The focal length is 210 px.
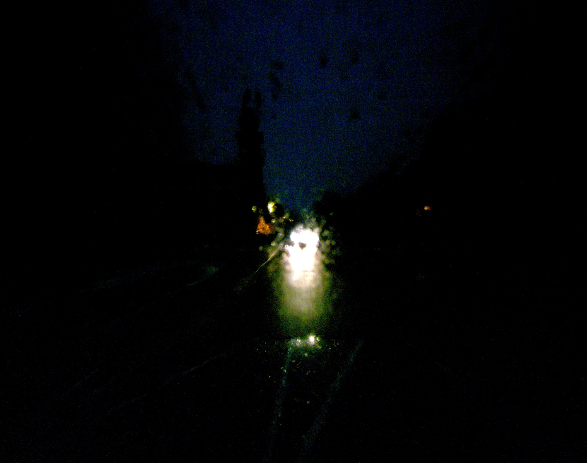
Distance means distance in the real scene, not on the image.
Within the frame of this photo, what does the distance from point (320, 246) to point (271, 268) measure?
1142 cm

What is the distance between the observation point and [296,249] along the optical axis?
18.0 metres

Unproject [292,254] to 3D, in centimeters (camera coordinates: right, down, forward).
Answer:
(-14, 146, 1459)

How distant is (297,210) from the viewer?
34.6 metres

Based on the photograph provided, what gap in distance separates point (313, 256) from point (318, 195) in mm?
54662

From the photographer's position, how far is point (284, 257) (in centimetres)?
1308

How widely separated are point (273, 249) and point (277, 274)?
30.8ft

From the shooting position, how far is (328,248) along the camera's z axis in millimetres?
17709

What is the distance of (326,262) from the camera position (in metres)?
10.8

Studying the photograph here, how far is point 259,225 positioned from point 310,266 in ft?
94.9

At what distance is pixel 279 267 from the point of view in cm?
961

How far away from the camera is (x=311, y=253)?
15.1 meters

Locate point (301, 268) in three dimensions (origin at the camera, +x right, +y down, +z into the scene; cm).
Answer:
(28, 155, 912)

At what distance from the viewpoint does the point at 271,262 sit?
10953 millimetres

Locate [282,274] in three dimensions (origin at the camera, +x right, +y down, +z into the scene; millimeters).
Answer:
(-465, 1597, 8105)

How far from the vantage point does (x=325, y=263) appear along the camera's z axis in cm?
1035
